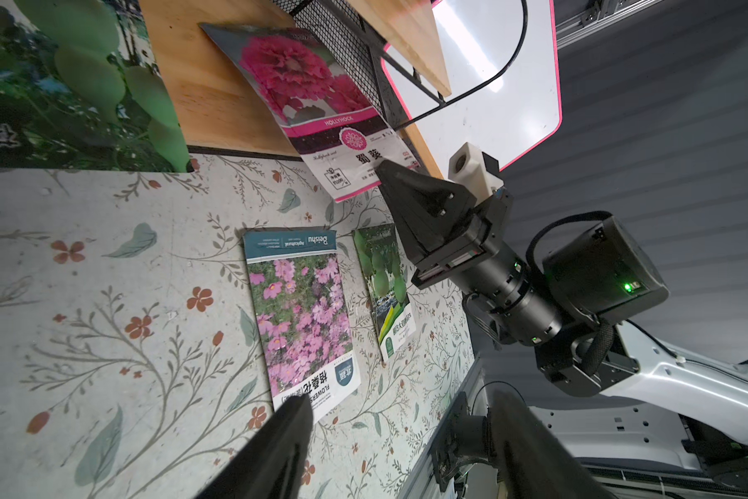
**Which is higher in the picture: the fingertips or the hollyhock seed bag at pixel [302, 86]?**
The hollyhock seed bag at pixel [302, 86].

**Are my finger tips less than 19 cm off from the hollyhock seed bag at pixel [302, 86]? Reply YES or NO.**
NO.

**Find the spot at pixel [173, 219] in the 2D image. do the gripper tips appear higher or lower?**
Lower.

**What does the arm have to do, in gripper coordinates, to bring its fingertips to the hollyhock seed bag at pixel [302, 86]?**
8.9 cm to the left / 9.7 cm up / 23.2 cm forward.

